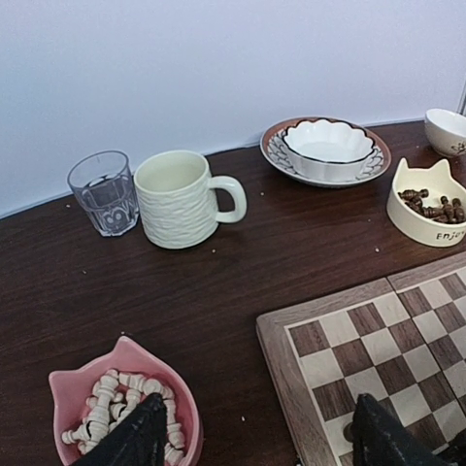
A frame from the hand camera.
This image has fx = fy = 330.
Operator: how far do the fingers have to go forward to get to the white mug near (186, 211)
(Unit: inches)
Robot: 10.9 in
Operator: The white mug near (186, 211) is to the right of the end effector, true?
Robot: no
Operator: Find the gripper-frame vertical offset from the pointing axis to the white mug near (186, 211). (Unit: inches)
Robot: down: 1.1 in
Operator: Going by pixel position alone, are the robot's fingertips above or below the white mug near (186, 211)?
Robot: below
